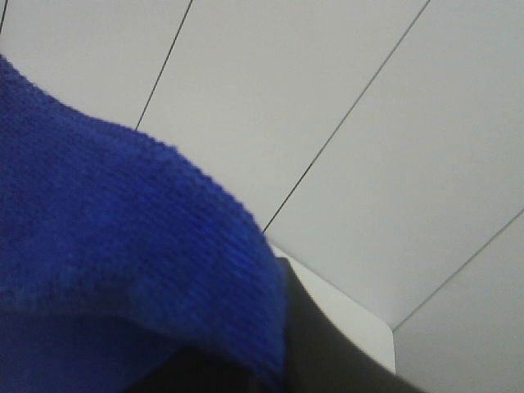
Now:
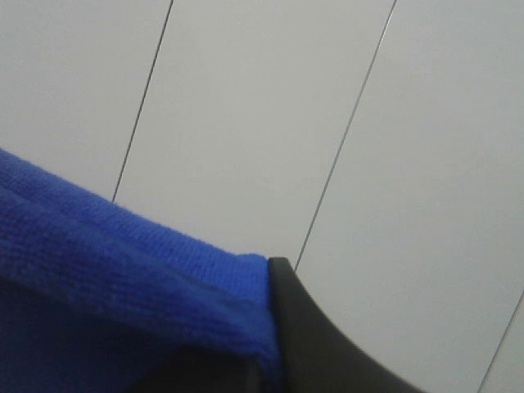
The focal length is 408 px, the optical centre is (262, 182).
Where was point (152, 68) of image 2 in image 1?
out of view
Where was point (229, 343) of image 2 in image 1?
on the gripper
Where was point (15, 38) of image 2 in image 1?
out of view
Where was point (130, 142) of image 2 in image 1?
out of view
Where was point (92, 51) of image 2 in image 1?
out of view
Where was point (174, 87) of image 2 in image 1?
out of view
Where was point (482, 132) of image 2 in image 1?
out of view
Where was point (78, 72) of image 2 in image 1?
out of view
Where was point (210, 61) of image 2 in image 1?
out of view
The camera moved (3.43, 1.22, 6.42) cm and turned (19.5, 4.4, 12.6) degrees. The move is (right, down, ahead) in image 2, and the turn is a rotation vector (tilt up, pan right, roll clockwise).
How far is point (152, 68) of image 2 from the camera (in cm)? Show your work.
In image 1: out of view, so can't triangulate
Depth ≈ 73.7 cm
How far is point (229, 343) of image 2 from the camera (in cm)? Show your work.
In image 1: it moves with the camera, so can't triangulate
Depth ≈ 7.5 cm
